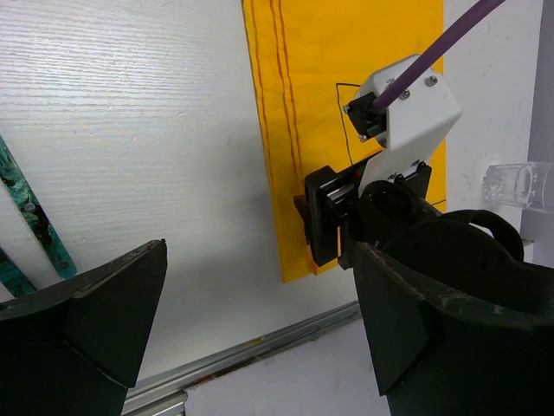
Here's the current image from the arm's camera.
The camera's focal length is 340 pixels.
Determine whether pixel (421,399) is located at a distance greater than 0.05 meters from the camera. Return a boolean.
True
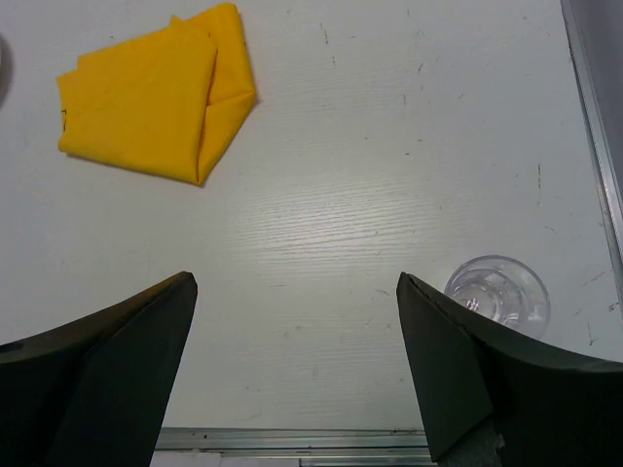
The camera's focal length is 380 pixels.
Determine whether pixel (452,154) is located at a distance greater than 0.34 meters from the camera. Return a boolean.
True
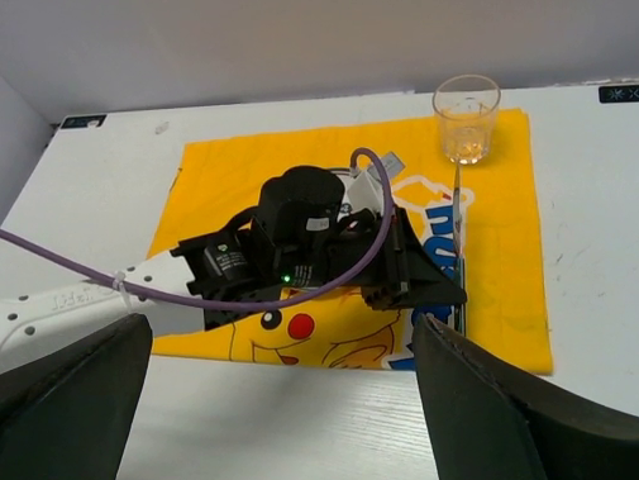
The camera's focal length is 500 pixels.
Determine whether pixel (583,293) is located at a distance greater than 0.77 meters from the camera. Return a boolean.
False
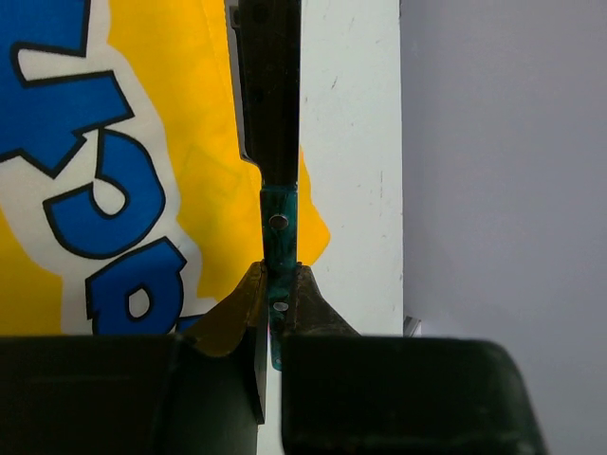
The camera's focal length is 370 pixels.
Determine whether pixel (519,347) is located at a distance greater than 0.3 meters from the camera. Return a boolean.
True
